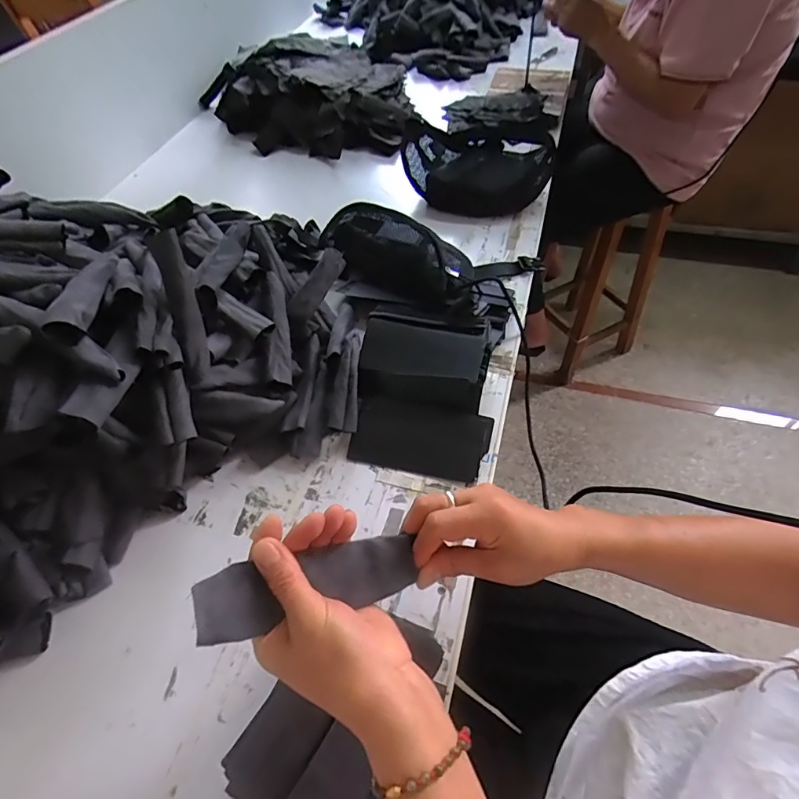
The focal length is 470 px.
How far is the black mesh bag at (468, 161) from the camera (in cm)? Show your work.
Edge pixels: (401, 158), (552, 172)
Actual size ≈ 27.9 cm
Size in pixels = √((552 - 401)² + (172 - 158)²) = 152 px
Depth = focal length · actual size / size in pixels = 470 · 27.9 / 152 = 86.3 cm
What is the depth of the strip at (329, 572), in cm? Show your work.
Edge pixels: (193, 611), (418, 570)
Actual size ≈ 15.1 cm
Size in pixels = √((418 - 193)² + (611 - 570)²) = 229 px
Depth = focal length · actual size / size in pixels = 470 · 15.1 / 229 = 31.0 cm
